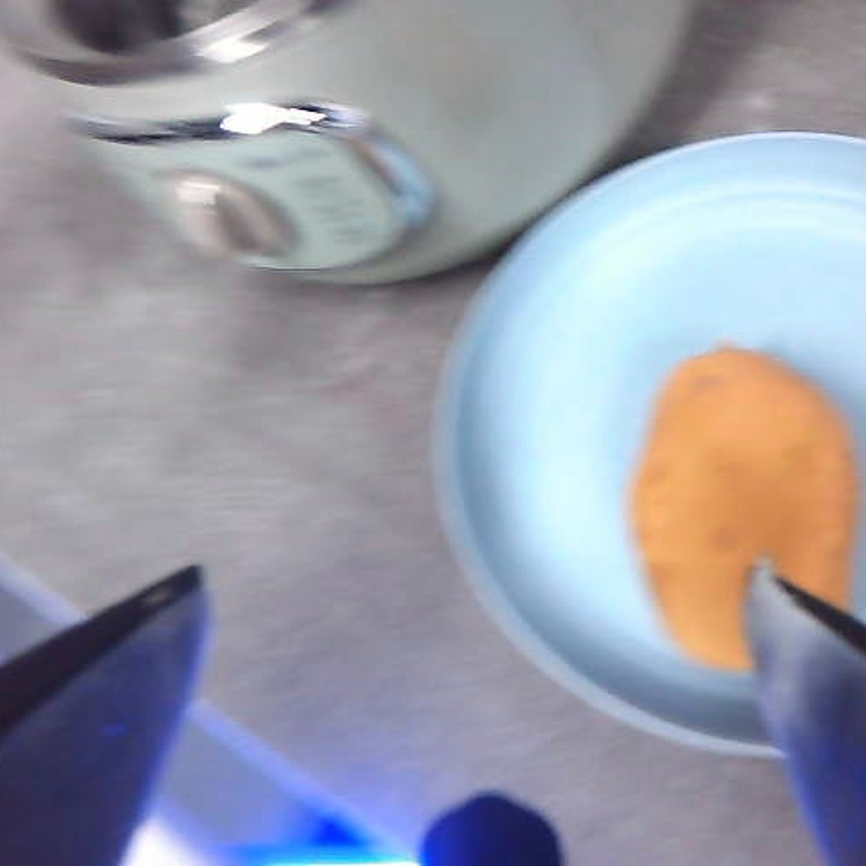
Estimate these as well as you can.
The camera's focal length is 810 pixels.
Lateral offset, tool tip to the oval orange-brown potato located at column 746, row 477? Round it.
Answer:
right: 7 cm
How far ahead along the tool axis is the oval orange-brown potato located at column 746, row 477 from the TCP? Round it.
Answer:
~8 cm
